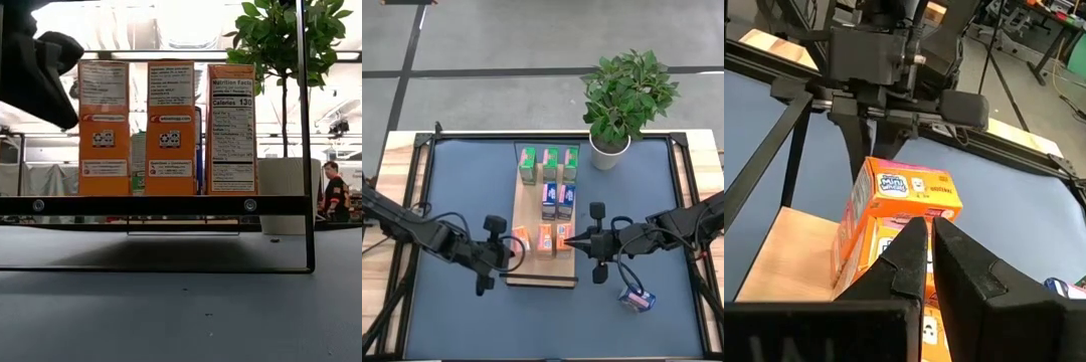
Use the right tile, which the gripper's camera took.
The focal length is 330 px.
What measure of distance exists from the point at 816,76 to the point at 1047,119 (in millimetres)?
3380

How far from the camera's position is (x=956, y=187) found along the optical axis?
1.796 ft

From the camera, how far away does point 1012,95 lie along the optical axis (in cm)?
365.9

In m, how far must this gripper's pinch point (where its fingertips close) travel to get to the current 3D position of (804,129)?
0.20

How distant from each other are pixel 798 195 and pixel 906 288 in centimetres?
37.4

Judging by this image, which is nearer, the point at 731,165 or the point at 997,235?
the point at 731,165

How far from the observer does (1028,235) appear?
526 millimetres

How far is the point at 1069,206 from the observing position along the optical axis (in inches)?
25.15

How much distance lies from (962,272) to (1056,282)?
18.0 cm

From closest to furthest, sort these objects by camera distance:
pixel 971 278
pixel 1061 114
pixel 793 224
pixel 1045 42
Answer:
1. pixel 971 278
2. pixel 793 224
3. pixel 1061 114
4. pixel 1045 42

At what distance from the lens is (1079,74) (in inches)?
188.01

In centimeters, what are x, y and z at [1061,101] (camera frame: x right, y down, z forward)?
(200.1, -102.4, 419.2)

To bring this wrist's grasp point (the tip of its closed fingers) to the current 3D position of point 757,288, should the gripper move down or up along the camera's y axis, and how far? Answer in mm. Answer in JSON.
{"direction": "down", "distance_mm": 70}

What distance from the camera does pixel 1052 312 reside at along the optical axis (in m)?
0.04

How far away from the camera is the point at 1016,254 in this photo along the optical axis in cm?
48.3

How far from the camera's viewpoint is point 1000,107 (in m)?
3.18

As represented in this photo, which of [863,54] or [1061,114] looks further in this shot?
[1061,114]

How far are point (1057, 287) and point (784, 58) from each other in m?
0.59

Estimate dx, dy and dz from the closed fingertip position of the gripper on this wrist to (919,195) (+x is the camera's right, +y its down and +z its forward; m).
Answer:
(0.000, -0.008, 0.125)

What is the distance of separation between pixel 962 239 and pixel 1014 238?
1.483 ft

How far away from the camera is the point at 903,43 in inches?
8.57

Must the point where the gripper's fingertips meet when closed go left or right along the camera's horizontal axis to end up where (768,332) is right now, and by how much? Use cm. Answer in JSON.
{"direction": "left", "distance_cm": 2.5}

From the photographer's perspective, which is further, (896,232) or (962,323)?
(896,232)

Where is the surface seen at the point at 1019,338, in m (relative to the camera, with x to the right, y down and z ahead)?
(0.016, 0.022, 0.045)

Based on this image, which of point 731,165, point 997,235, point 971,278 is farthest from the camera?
point 997,235

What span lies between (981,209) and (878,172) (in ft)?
1.08

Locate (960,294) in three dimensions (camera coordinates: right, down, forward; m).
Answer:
(0.012, 0.025, 0.072)
